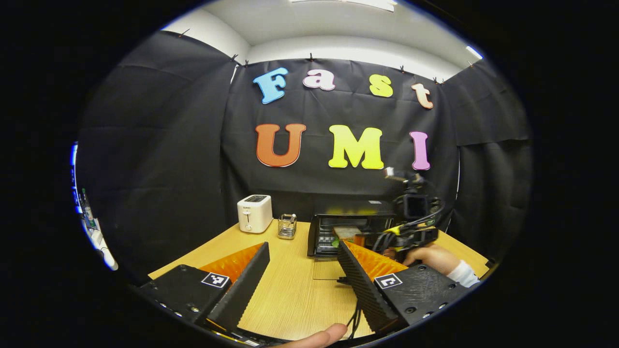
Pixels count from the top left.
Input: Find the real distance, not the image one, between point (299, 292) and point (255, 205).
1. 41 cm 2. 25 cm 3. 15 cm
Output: 1
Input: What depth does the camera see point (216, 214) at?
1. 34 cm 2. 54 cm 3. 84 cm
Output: 3
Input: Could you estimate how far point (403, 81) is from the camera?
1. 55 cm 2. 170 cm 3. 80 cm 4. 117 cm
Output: 3
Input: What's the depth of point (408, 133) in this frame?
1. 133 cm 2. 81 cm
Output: 2
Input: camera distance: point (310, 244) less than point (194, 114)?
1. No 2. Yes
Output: 2
